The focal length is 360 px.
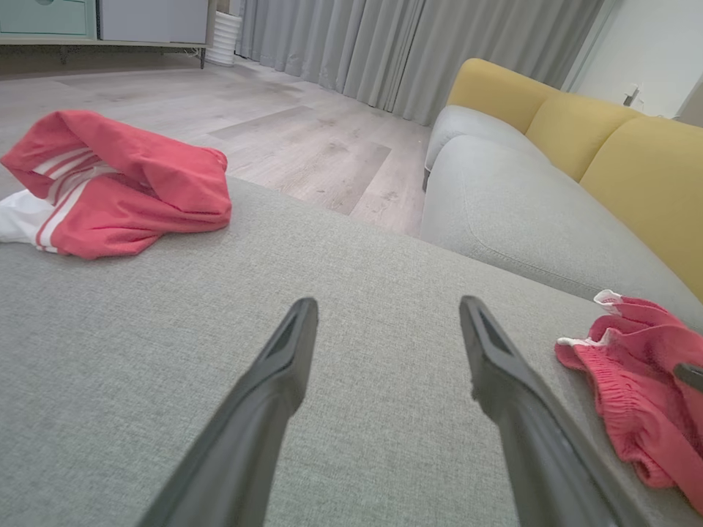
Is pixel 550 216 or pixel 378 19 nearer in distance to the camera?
pixel 550 216

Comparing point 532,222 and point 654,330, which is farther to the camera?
point 532,222

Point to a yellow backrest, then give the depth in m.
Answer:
(687,190), 0.859 m

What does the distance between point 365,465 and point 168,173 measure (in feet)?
0.857

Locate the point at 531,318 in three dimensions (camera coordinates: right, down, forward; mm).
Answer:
(179, 54, 338)

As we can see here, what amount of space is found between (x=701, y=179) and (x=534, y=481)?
1.191 m

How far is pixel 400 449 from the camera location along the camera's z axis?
0.647 feet

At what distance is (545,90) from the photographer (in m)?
2.399

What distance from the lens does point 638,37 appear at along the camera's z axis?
2.002 metres

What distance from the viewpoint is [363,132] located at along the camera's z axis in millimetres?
2506

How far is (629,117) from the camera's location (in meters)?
1.356

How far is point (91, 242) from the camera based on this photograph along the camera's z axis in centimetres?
26.8

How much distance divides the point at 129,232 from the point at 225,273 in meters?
0.077

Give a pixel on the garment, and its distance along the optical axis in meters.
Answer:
[643,380], 0.222 meters

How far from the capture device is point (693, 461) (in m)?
0.184

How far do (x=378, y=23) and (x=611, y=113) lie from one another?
245.7 centimetres

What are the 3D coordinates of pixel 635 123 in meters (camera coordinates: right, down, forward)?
(1.087, -0.544, 1.268)

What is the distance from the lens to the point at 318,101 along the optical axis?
2.904 metres

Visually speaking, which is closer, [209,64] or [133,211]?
[133,211]
